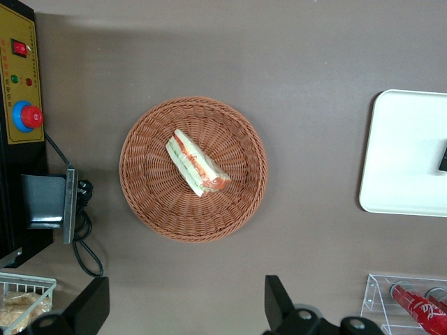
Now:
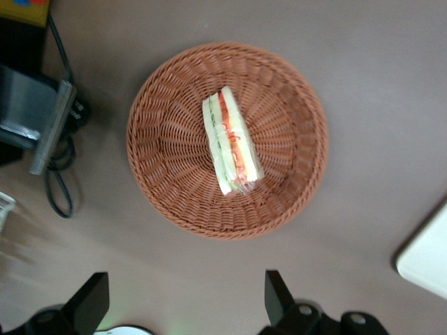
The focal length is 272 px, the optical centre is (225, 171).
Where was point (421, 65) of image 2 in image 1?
[297, 64]
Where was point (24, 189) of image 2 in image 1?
[60, 267]
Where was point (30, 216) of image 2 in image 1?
[71, 288]
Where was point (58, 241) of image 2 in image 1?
hidden
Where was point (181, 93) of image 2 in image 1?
[149, 146]
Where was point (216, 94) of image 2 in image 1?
[172, 137]
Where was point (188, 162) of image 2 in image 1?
[173, 192]
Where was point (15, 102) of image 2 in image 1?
[39, 197]
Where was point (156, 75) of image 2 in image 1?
[127, 140]
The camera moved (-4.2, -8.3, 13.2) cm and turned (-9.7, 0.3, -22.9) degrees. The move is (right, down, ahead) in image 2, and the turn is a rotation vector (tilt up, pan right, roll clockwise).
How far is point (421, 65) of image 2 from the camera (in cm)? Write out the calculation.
Same point in image 1: (297, 64)
Lens distortion: small
With the camera's turn undone = (297, 64) rotated by (9.7, -0.3, 22.9) degrees = (349, 49)
Parallax in x = 349 - 421 = -72 px
Pixels from centre = 349 - 225 = 124 px
Depth = (focal length * move right - pixels from centre * move ahead) / parallax = (272 * (-4.2) - 124 * 13.2) / (-72) = (-1142.4 - 1636.8) / (-72) = -2779.2 / (-72) = 38.6 cm
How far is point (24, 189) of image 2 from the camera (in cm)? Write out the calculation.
Same point in image 1: (60, 267)
Lens distortion: small
With the camera's turn undone = (60, 267) rotated by (9.7, -0.3, 22.9) degrees = (47, 150)
Parallax in y = 150 - 189 = -39 px
Pixels from centre = 150 - 171 = -21 px
Depth = (focal length * move down - pixels from centre * move ahead) / parallax = (272 * (-8.3) - (-21) * 13.2) / (-39) = (-2257.6 - (-277.2)) / (-39) = -1980.4 / (-39) = 50.8 cm
